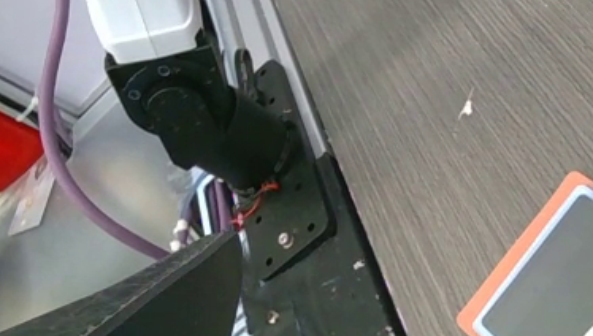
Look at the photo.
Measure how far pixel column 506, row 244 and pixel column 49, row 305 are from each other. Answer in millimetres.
That's roughly 475 mm.

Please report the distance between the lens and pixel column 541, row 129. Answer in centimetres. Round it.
Close to 38 cm.

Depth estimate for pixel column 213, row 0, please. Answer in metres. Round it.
Around 0.74 m.

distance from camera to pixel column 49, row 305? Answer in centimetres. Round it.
It's about 69 cm away.

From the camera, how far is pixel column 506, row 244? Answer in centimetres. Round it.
The depth is 36 cm.

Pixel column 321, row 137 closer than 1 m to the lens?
Yes

